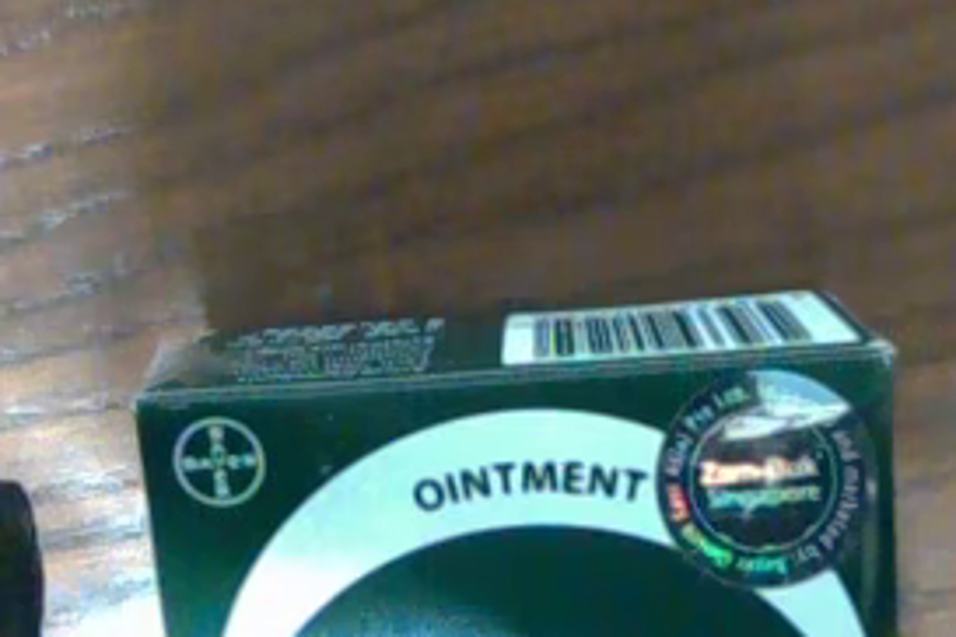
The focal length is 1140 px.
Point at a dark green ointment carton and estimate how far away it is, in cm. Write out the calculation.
Position in the image: (523, 523)
Edges: (159, 565), (891, 545)
Size in the image = sqrt((891 - 159)**2 + (565 - 545)**2) = 732 px
Real size ~ 6.0 cm
Depth = focal length * real size / size in the image = 1140 * 6.0 / 732 = 9.3 cm
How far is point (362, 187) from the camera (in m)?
0.116
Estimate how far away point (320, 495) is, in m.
0.092
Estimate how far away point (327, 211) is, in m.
0.116
